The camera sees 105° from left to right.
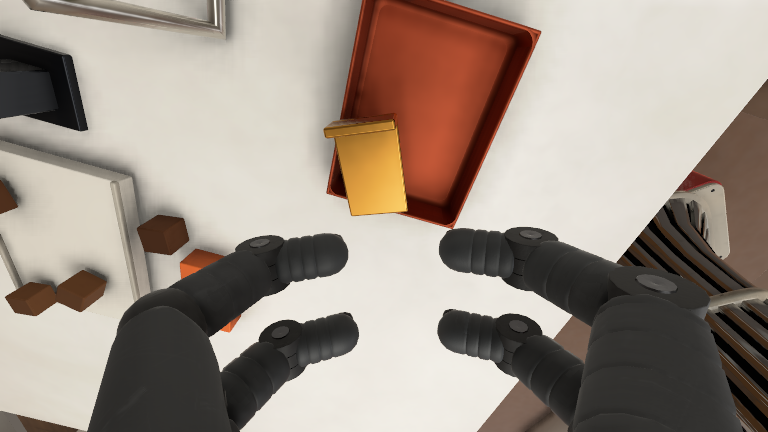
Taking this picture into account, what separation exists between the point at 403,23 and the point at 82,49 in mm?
287

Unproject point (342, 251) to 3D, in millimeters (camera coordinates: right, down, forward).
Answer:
(-15, 13, 107)

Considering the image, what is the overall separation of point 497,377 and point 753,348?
1.501ft

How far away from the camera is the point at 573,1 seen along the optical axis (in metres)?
0.219

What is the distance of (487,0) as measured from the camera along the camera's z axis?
22.4cm

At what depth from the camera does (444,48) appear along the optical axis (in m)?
0.238

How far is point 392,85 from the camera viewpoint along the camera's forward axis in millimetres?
255

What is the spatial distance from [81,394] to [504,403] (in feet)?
5.808

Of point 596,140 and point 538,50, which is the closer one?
point 538,50

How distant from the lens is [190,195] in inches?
12.97

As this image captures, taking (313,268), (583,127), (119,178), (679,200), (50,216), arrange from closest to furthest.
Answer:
(313,268) < (583,127) < (119,178) < (50,216) < (679,200)

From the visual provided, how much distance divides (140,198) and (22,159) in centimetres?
10.2

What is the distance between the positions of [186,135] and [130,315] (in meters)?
0.284

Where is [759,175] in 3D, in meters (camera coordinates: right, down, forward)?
(1.198, -0.129, 0.955)

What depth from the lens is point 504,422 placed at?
5.642ft

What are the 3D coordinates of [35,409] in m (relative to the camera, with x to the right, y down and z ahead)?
(-0.705, 0.392, 0.606)

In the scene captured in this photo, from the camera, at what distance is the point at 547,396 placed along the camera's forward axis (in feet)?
0.304

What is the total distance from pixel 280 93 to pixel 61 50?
20.1cm

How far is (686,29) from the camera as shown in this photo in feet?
0.724

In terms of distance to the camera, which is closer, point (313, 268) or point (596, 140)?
point (313, 268)

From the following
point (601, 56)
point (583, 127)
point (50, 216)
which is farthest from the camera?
point (50, 216)

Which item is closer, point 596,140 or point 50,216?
point 596,140

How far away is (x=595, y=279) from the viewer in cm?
7.5
